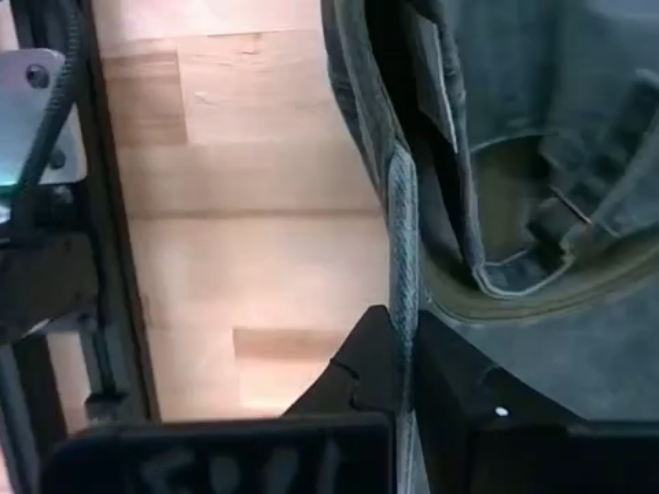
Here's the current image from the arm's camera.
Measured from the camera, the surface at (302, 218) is 20 centimeters away.
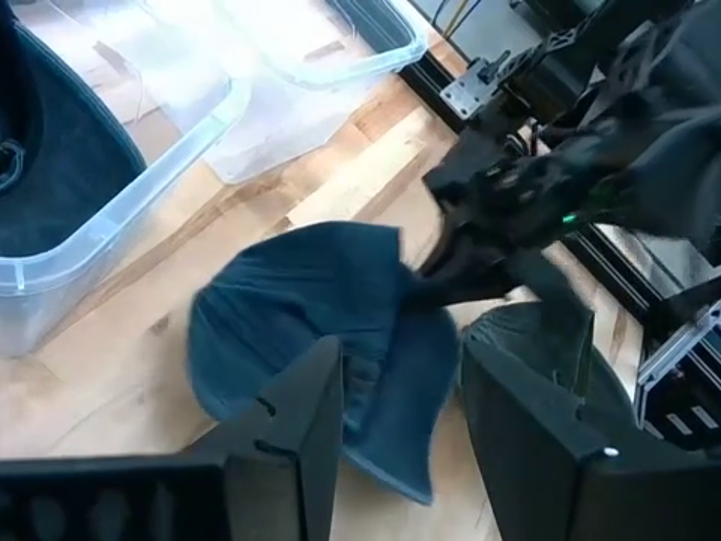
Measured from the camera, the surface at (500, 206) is 33 centimeters away.
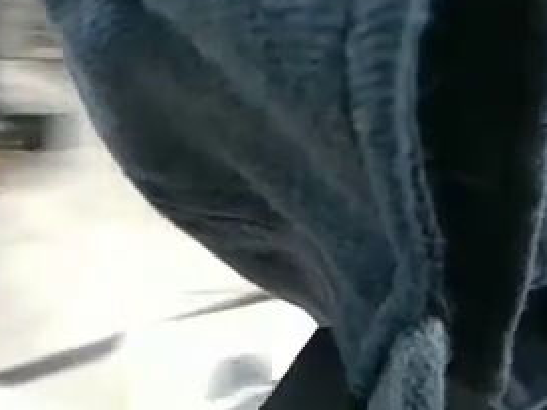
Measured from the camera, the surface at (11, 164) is 349 centimeters away.
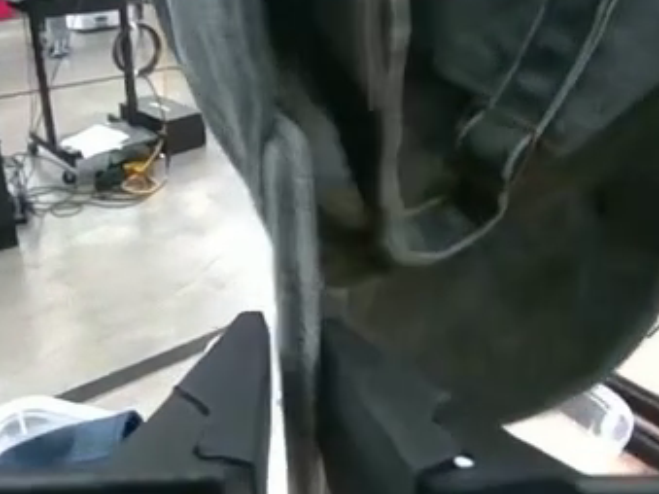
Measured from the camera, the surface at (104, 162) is 337 centimeters away.
